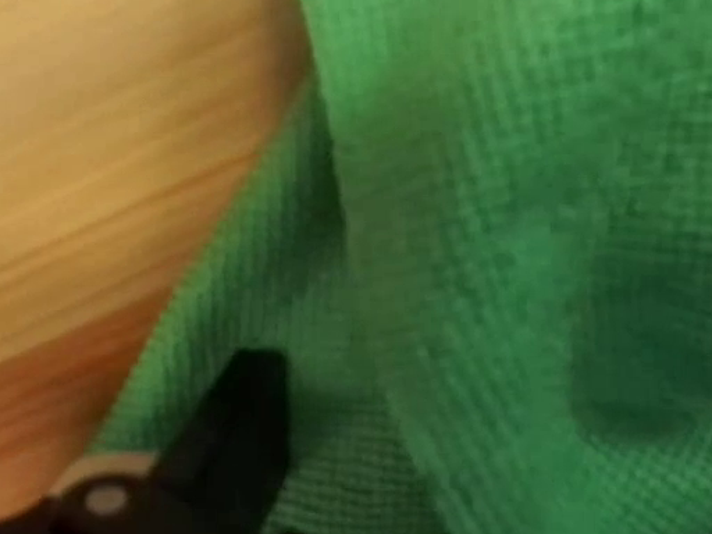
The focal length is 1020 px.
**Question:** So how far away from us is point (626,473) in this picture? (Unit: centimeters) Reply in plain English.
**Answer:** Approximately 13.8 centimetres.

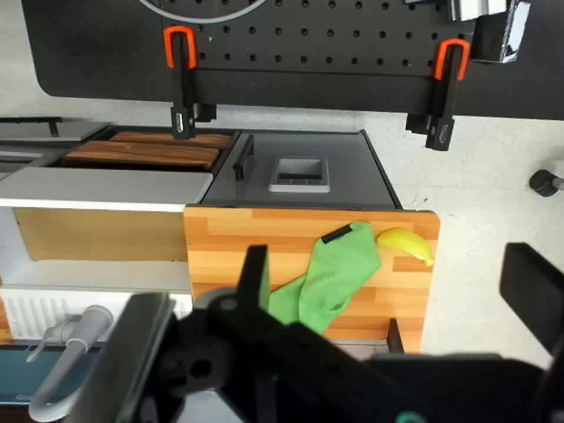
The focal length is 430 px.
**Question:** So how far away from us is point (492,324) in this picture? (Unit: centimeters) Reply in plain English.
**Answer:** Approximately 137.4 centimetres.

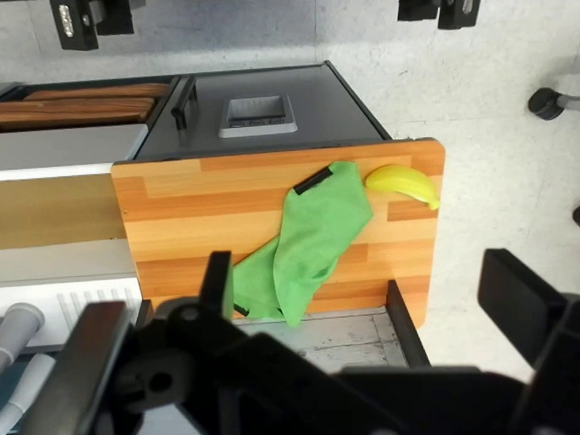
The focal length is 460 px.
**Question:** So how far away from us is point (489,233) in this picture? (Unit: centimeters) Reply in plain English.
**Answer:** Approximately 126.8 centimetres.

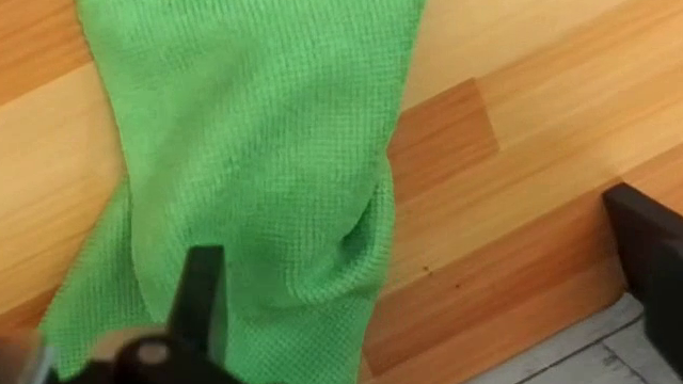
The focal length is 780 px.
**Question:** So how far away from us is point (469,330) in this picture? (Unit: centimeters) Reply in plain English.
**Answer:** Approximately 29.7 centimetres.

